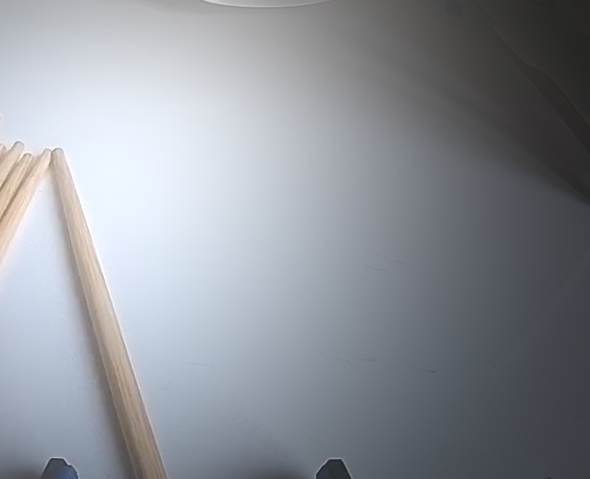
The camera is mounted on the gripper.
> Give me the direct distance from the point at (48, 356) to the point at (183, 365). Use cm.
3.7 cm.
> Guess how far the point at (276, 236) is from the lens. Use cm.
17.8 cm.
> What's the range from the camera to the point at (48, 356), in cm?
13.5 cm.
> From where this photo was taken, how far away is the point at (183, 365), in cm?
14.0 cm.
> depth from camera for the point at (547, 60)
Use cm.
27.8 cm.
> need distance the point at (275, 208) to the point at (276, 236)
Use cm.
1.3 cm.
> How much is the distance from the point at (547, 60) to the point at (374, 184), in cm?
15.7 cm.
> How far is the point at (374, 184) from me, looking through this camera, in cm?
20.5 cm.
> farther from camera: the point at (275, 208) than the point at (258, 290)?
Yes.
